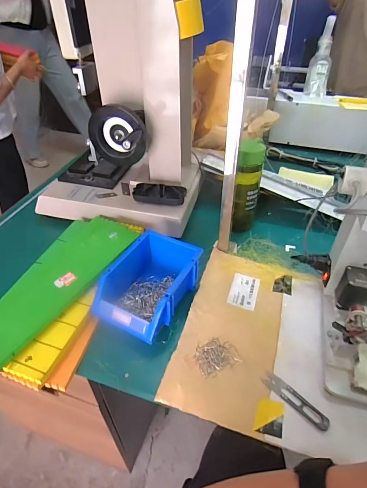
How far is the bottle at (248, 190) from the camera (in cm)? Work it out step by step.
Opposite edges: (254, 138), (242, 232)
Physical size ≈ 19.3 cm
Size in the image = √((254 - 242)² + (232 - 138)²) = 95 px
Focal length ≈ 320 px
Depth = focal length · physical size / size in the image = 320 · 19.3 / 95 = 65.0 cm
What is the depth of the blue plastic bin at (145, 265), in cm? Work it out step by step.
Opposite edges: (177, 239), (116, 327)
Physical size ≈ 18.7 cm
Size in the image = √((177 - 116)² + (327 - 239)²) = 107 px
Depth = focal length · physical size / size in the image = 320 · 18.7 / 107 = 55.9 cm
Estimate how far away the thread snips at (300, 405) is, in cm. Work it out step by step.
Opposite edges: (266, 376), (329, 428)
Physical size ≈ 11.3 cm
Size in the image = √((329 - 266)² + (428 - 376)²) = 82 px
Depth = focal length · physical size / size in the image = 320 · 11.3 / 82 = 44.1 cm
